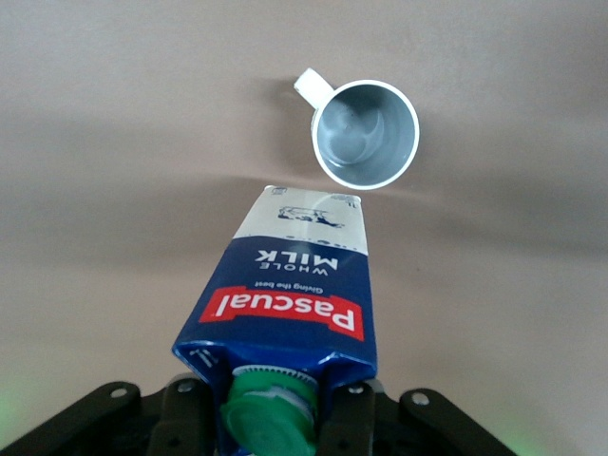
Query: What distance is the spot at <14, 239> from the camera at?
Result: Around 39.8cm
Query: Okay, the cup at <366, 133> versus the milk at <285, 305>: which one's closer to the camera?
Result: The milk
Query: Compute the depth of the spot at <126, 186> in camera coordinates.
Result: Around 38.2cm
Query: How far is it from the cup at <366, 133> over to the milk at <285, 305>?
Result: Around 28.4cm
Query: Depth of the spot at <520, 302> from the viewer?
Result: Around 44.6cm
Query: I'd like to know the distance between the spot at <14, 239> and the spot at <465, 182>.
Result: Around 49.2cm
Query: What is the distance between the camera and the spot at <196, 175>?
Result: Around 38.1cm
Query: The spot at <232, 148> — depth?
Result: Around 37.3cm
